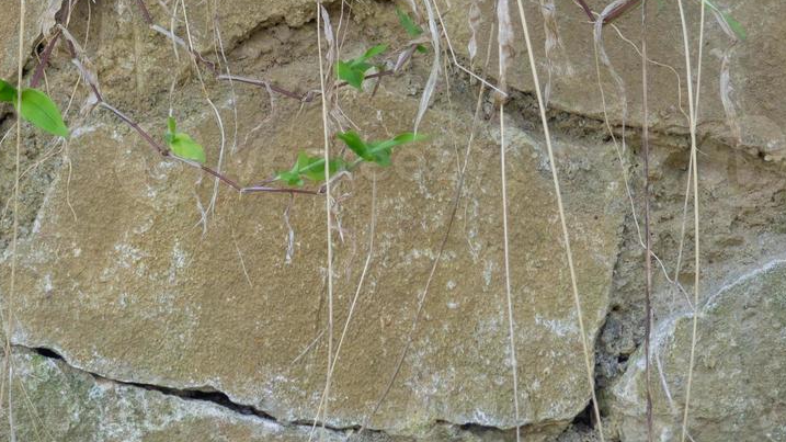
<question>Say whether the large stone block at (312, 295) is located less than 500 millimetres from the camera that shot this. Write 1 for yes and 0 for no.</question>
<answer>0</answer>
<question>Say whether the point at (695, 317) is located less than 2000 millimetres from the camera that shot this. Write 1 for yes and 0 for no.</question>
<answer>1</answer>
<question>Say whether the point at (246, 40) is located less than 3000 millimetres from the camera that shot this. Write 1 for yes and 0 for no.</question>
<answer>1</answer>
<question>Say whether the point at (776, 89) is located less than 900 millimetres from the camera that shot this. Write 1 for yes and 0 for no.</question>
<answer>0</answer>
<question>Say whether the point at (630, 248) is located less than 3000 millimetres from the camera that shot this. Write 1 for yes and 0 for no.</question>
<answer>1</answer>
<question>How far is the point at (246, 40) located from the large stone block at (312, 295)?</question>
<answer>about 173 millimetres</answer>
